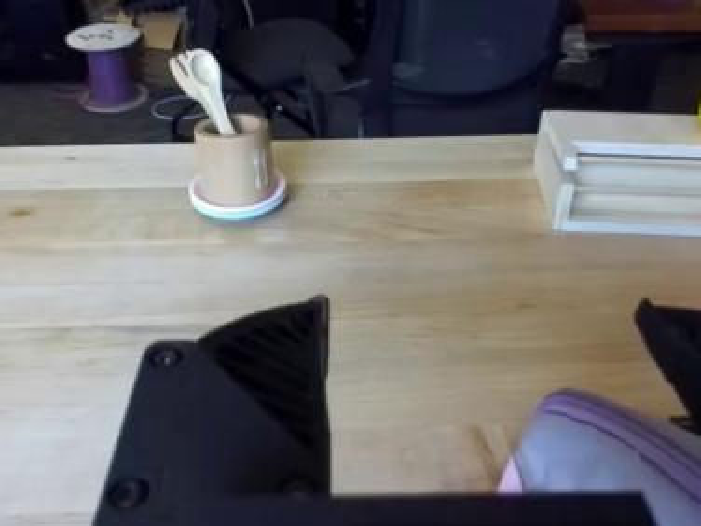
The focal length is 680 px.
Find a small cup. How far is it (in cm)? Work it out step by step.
Location: (237, 178)
Edges: (198, 165), (270, 156)
Size in the image = √((270 - 198)² + (165 - 156)²) = 73 px
Real size ≈ 5.6 cm
Distance from the camera = focal length × real size / size in the image = 680 × 5.6 / 73 = 52.2 cm
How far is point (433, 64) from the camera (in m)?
1.114
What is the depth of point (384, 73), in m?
1.128
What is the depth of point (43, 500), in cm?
33.5
